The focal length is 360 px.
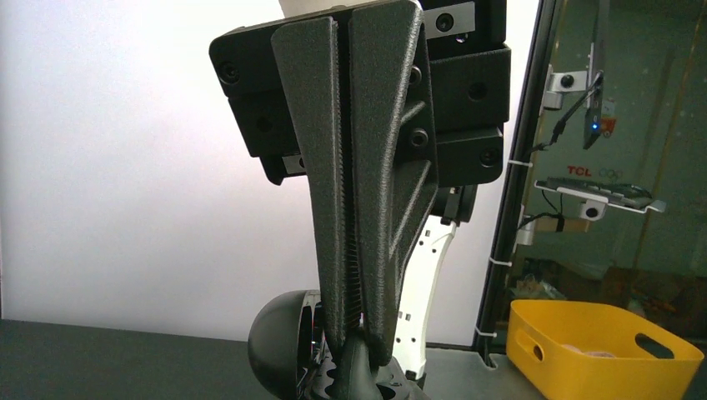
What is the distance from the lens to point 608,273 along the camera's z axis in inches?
108.95

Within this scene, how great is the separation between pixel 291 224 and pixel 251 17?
385 millimetres

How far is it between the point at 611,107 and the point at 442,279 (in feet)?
8.138

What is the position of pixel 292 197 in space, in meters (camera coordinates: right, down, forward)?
(-0.125, -0.010, 0.709)

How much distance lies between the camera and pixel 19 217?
0.693 metres

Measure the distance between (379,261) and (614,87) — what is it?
3.129 metres

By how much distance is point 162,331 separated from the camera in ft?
2.436

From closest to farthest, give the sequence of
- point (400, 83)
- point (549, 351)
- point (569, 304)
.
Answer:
1. point (400, 83)
2. point (549, 351)
3. point (569, 304)

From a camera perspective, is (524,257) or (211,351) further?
(524,257)

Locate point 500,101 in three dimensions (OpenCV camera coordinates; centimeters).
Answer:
(5.4, -3.8, 13.5)

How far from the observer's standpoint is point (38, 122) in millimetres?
663

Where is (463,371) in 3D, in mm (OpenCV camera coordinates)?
(208, 329, 705)

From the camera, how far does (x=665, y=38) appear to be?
2.485 metres

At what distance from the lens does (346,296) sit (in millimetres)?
93

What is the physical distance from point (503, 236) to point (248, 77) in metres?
0.696

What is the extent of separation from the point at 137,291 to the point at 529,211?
0.817 metres

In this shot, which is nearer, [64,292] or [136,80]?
[136,80]

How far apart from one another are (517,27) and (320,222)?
0.741 metres

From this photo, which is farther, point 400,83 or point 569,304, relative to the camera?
point 569,304

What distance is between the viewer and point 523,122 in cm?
69.6

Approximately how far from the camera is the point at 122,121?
669 millimetres

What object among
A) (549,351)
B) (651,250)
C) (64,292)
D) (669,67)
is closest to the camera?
(549,351)

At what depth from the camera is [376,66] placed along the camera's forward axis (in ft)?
0.314
